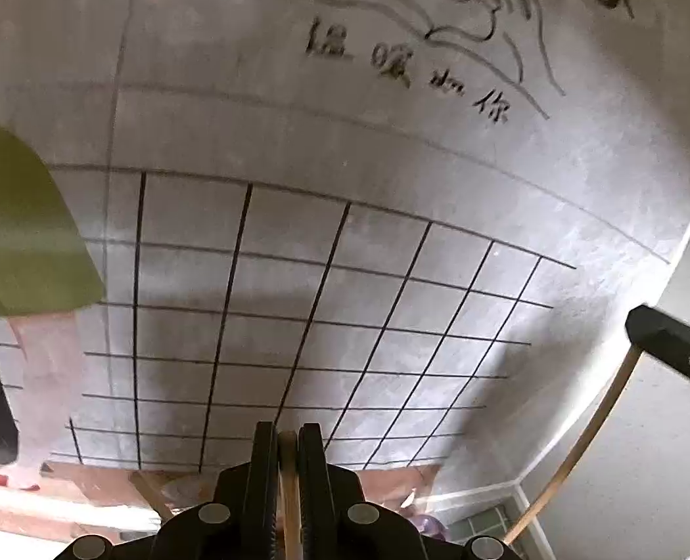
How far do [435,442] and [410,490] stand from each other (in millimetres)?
65

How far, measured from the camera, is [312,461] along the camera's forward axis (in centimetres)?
9.8

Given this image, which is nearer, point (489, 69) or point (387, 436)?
point (489, 69)

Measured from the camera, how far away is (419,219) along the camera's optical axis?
17.9 centimetres

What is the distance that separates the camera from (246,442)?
228 mm

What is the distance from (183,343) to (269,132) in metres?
0.10

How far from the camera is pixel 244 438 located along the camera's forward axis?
225 millimetres

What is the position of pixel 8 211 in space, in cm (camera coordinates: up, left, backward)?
(3.3, 13.1, -11.9)

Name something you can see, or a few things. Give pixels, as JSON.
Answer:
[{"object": "pale wooden chopstick", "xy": [292, 540]}]

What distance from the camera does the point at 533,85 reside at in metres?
0.16

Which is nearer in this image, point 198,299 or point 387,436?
point 198,299

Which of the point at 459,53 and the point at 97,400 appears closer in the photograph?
the point at 459,53

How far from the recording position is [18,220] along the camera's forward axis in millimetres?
122

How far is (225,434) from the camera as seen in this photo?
0.720ft

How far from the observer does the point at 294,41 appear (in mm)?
125

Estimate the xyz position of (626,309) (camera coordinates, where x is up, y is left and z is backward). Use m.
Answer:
(-0.016, -0.238, -0.279)

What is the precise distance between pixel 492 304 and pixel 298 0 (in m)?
0.18

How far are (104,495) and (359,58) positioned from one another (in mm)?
309
